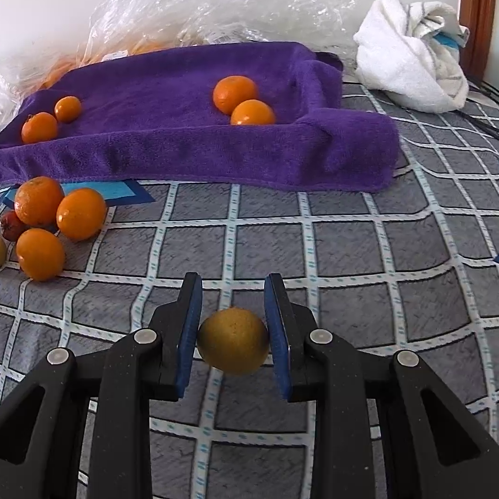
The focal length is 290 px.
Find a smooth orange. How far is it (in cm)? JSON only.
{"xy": [236, 88], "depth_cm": 23.2}
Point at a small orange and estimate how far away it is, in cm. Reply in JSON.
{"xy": [82, 211], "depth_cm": 16.2}
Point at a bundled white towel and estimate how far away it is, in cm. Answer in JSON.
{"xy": [403, 59], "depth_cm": 21.3}
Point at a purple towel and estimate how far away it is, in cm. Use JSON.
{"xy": [150, 120], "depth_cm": 26.1}
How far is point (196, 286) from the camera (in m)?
0.109
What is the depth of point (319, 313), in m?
0.126
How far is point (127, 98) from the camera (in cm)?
30.9
